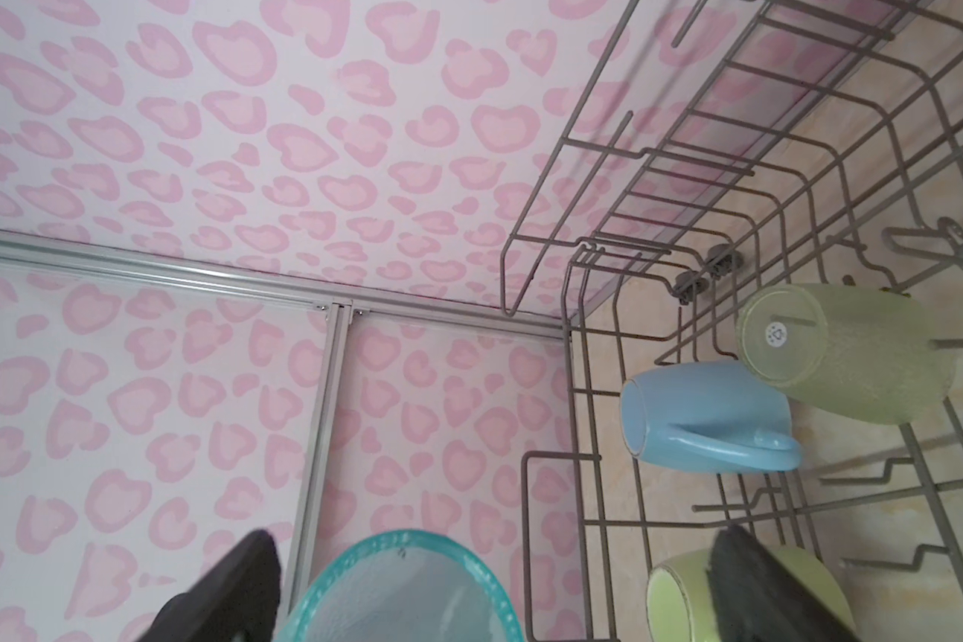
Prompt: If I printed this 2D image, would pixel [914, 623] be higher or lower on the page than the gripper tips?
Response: Lower

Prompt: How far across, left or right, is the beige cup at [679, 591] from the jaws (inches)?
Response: Right: 4.8 inches

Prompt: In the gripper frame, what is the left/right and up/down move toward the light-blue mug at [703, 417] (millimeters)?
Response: Right: 157 millimeters and down: 160 millimeters

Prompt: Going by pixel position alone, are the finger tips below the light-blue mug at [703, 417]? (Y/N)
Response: Y

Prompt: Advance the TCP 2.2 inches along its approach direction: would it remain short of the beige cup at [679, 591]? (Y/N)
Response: Y

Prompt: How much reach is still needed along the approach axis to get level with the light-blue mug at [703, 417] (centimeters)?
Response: 21.3 centimeters

